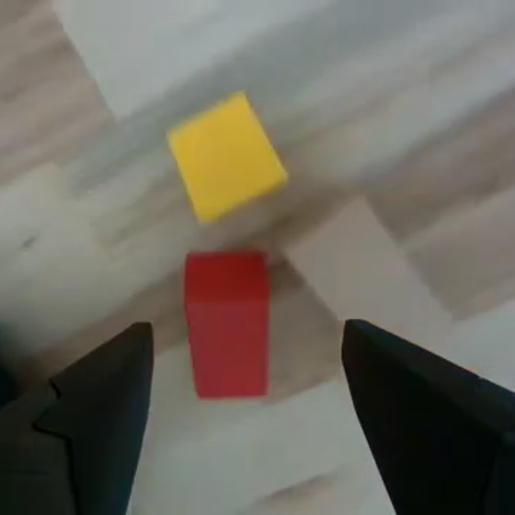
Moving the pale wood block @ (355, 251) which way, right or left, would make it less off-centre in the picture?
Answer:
Left
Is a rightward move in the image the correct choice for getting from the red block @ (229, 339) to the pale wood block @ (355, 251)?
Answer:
Yes
